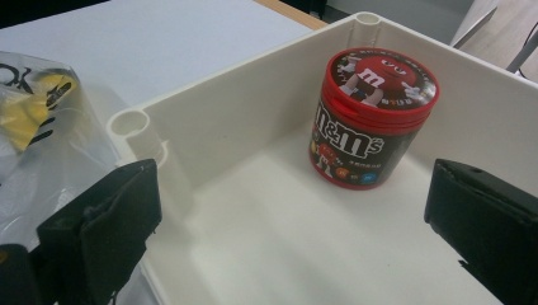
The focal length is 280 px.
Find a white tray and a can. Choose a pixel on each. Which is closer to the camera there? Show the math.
White tray: at (272, 238), depth ~ 17.2 cm
Can: at (380, 88), depth ~ 14.8 cm
Compare the depths: 14.8 < 17.2
Closer: can
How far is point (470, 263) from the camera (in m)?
0.075
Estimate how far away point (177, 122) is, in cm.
14.6
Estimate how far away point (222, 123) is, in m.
0.169
